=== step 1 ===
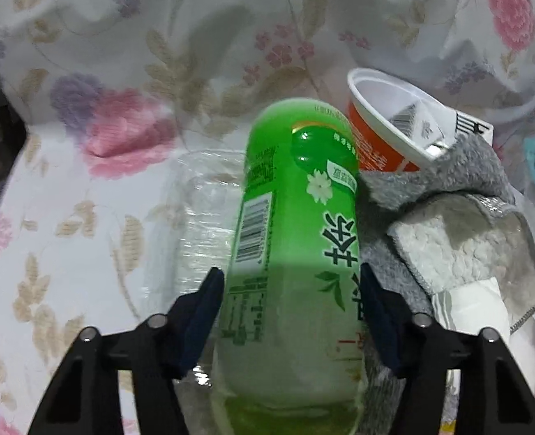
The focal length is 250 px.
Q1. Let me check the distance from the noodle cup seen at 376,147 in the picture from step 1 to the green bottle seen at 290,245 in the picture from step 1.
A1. Roughly 4 in

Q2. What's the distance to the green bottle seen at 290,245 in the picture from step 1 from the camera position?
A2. Roughly 4 in

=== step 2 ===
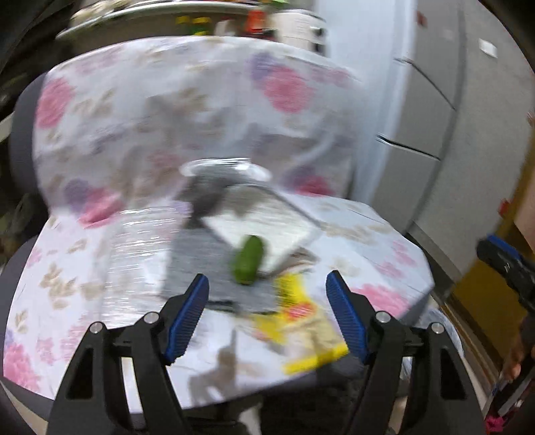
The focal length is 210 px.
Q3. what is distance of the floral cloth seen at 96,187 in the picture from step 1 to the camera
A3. Roughly 8 in

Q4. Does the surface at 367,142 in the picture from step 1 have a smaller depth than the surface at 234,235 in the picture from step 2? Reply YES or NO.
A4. YES

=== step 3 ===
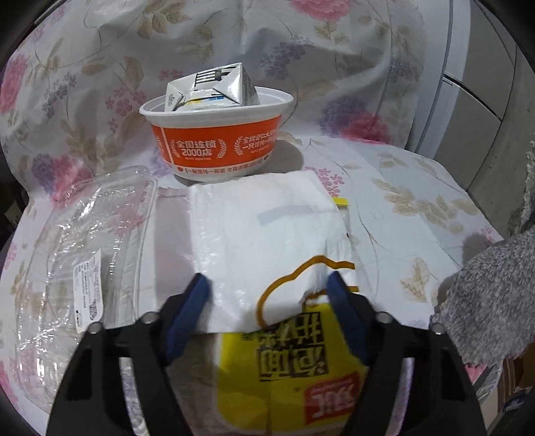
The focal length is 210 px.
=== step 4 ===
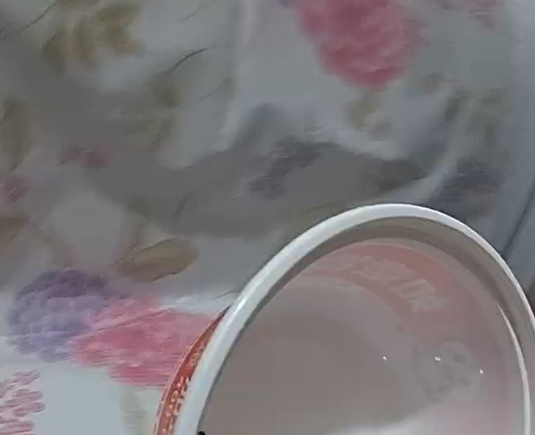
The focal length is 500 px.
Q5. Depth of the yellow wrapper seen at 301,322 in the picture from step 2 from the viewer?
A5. Roughly 8 in

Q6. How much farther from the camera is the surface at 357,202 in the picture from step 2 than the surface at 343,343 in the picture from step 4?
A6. 12 in

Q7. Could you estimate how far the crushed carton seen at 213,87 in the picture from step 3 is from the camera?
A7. Roughly 5 in

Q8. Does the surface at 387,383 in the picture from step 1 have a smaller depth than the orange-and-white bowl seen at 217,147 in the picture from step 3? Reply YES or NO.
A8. YES

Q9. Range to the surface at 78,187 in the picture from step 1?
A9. Roughly 8 in

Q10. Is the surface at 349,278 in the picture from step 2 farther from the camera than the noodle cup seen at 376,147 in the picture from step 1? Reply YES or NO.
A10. YES

